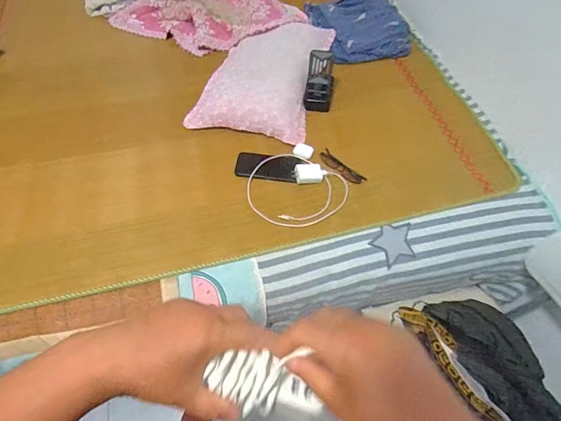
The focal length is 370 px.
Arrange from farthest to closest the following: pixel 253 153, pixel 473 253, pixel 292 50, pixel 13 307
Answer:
pixel 292 50, pixel 253 153, pixel 473 253, pixel 13 307

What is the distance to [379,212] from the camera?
2.902 ft

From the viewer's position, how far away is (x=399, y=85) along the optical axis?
114.2 cm

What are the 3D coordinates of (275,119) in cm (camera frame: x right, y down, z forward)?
(-1.5, -24.1, 99.5)

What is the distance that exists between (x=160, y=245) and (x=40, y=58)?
36.42 inches

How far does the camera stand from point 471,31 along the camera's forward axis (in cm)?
114.8

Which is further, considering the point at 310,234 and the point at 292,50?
the point at 292,50

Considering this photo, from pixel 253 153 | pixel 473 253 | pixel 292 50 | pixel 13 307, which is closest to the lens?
pixel 13 307

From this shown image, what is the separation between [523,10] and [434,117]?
36.3cm

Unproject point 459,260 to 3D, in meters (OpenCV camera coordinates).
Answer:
(0.398, 0.111, 0.853)

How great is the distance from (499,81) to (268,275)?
0.844m

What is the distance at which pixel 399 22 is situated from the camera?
49.57 inches

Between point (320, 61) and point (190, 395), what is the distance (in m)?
0.956

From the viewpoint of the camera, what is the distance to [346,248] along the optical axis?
0.829 meters

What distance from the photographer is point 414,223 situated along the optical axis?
2.808ft

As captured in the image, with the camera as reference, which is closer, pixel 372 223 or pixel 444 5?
pixel 372 223

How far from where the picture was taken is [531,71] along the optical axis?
3.317 feet

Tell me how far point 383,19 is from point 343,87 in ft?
1.082

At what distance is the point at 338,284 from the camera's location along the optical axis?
31.76 inches

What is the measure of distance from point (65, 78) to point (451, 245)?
49.35 inches

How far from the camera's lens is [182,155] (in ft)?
3.168

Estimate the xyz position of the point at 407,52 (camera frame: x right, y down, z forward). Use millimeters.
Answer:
(409, -509, 1223)

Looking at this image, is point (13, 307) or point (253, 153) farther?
point (253, 153)
